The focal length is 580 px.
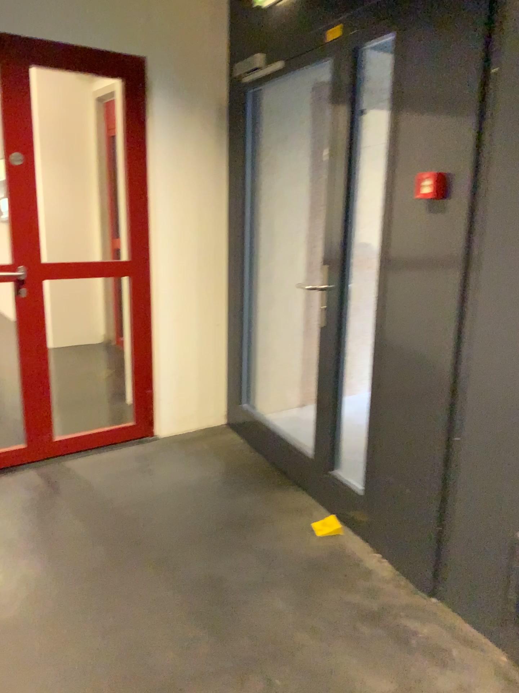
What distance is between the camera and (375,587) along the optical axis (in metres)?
2.21

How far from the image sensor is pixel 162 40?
3.05 metres

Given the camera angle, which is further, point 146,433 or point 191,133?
point 146,433

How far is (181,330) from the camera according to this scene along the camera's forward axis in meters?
3.46

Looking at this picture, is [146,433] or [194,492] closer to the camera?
[194,492]

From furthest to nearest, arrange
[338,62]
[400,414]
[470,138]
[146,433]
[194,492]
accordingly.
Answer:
[146,433], [194,492], [338,62], [400,414], [470,138]

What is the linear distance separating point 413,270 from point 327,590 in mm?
1244

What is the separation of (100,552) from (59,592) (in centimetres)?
27

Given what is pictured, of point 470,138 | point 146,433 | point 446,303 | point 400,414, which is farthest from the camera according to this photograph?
point 146,433

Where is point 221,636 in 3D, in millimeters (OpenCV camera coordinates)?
(-131, 977, 1931)

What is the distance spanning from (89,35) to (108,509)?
2.33 m

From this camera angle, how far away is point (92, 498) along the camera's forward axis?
2797 mm

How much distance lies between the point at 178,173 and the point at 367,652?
253 centimetres

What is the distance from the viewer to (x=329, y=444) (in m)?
2.80

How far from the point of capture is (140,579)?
2207 millimetres

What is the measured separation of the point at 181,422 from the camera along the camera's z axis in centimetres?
359

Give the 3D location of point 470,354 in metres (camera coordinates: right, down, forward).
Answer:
(0.71, 0.03, 1.95)

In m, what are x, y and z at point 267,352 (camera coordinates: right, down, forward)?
(0.05, 0.05, 3.81)

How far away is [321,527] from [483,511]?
2.77 feet

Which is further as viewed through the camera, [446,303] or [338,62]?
[338,62]

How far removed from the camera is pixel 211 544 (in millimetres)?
2457

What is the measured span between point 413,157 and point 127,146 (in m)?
2.05

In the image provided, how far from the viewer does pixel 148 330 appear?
345 cm
